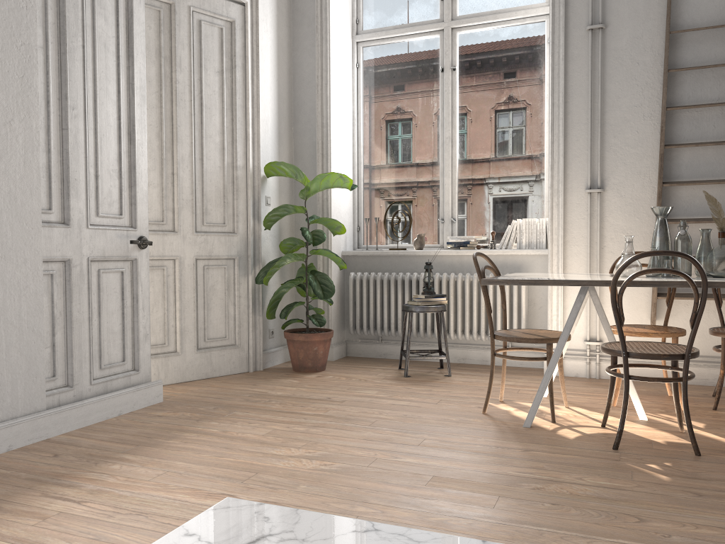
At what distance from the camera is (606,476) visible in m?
2.55

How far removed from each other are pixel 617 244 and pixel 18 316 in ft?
12.5

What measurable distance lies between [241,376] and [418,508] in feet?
8.87

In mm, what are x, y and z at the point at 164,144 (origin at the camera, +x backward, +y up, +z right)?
(-4357, 920, -1373)

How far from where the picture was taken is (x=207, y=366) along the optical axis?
15.2ft

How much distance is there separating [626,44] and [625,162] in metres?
0.83

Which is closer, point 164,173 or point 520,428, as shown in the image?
point 520,428

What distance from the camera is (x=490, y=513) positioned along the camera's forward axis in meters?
2.20

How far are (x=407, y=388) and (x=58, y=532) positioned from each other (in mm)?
2545

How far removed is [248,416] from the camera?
3542 millimetres

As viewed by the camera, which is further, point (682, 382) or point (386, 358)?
point (386, 358)

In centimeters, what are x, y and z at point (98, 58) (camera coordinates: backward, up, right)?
(-349, 122, -147)

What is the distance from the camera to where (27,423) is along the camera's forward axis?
3.01 m

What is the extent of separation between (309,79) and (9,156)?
294 cm

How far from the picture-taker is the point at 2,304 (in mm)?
2919

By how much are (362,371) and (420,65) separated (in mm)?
2724

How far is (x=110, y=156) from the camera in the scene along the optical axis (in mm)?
3578

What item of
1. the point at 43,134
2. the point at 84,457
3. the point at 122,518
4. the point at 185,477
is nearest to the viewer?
the point at 122,518

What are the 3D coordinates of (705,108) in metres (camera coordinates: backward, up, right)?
(-4.25, 1.14, 2.32)

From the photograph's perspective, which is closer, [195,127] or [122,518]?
[122,518]

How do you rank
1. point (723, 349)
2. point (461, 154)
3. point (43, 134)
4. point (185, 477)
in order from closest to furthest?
point (185, 477) < point (43, 134) < point (723, 349) < point (461, 154)

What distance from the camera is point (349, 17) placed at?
223 inches

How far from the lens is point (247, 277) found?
4.85m
